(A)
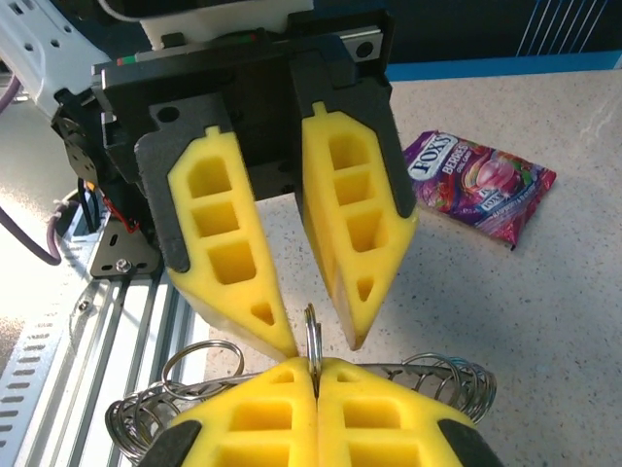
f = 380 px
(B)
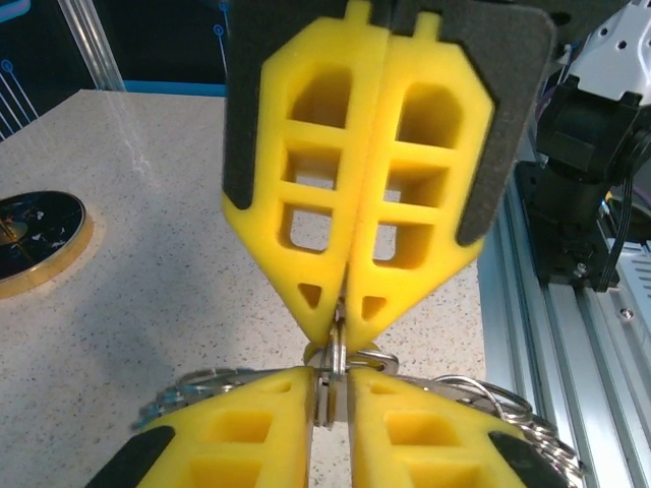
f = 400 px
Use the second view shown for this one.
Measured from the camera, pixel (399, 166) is 0.072 m away.
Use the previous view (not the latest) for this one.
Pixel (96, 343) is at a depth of 0.336 m.
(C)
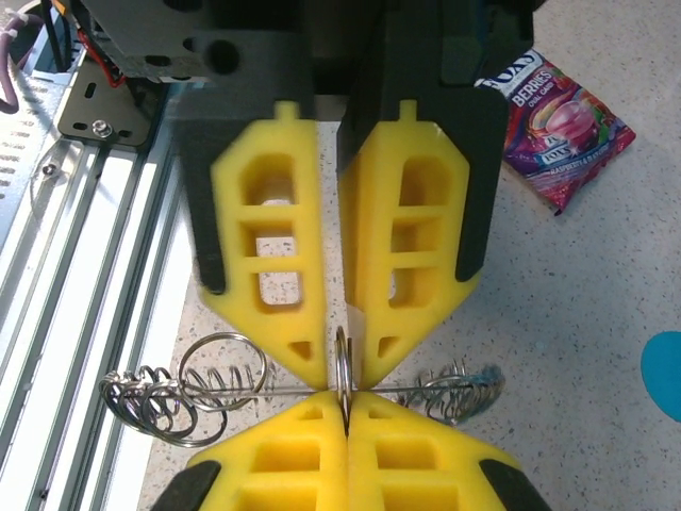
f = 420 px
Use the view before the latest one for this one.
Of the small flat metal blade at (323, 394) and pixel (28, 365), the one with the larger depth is pixel (28, 365).
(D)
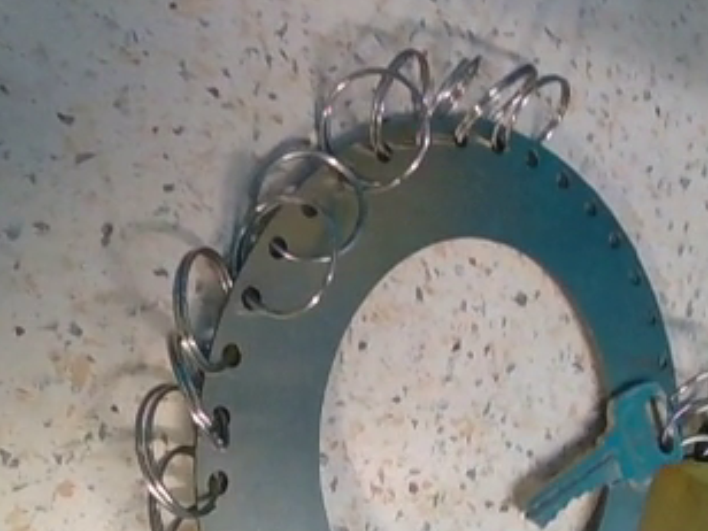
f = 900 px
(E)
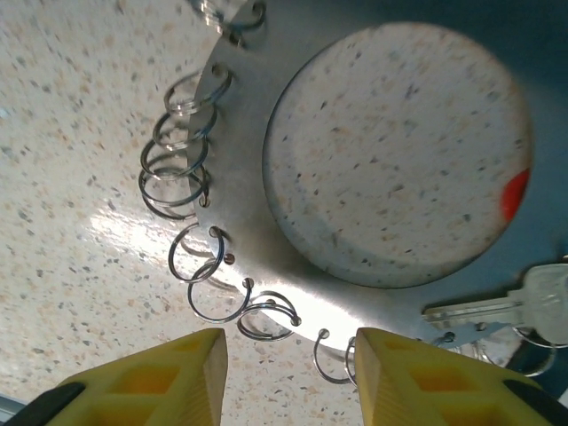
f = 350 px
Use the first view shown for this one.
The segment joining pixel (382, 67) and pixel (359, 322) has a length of 0.093 m.
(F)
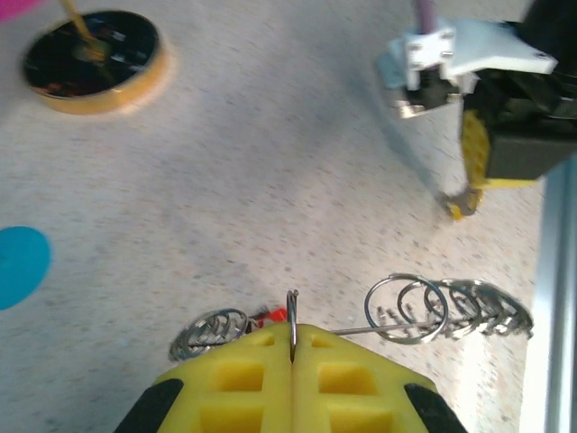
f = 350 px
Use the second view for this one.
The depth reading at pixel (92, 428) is 0.290 m.
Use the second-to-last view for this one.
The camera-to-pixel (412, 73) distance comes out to 0.110 m.
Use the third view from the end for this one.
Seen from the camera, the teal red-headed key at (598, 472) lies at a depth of 0.227 m.
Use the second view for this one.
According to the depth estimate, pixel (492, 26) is 0.060 m from the camera.
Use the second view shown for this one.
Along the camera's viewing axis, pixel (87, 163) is 0.557 m out.
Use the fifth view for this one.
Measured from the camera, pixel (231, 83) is 0.117 m away.
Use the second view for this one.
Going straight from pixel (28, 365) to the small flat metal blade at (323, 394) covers 0.352 m.
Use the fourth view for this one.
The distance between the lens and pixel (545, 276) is 0.225 m.
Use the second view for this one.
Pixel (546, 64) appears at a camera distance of 0.062 m.
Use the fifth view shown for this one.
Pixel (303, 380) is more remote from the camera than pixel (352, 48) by 0.029 m.
